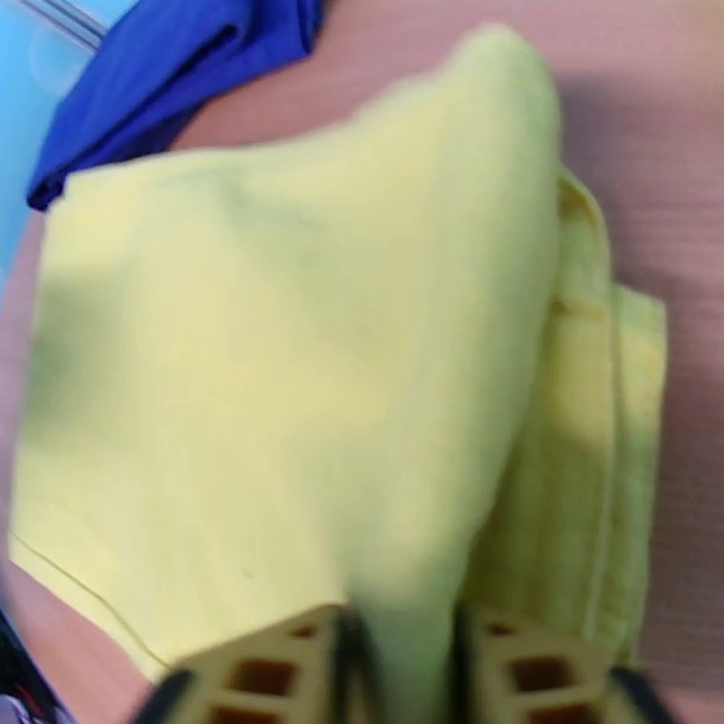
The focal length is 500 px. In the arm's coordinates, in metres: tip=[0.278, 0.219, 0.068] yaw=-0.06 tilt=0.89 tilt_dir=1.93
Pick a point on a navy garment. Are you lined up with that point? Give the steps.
Navy garment: pixel (173, 54)
Going straight down, the gripper lands at: (412, 621)
Error right in the image ≈ -0.157 m
Error up in the image ≈ 0.285 m
Image right, in the arm's axes = (cos(yaw), sin(yaw)) = (cos(-0.06), sin(-0.06)) = (0.998, -0.060)
Image up, in the arm's axes = (-sin(yaw), cos(yaw)) = (0.060, 0.998)
Move = error right × image right + error up × image up = -0.157 × (0.998, -0.060) + 0.285 × (0.060, 0.998) = (-0.140, 0.294) m
New position = tip + move = (0.278, 0.219) + (-0.140, 0.294) = (0.138, 0.513) m
Distance to move = √((-0.140)² + 0.294²) = 0.326 m
Lined up (within 0.02 m)? 0.326 ≥ 0.02, so no
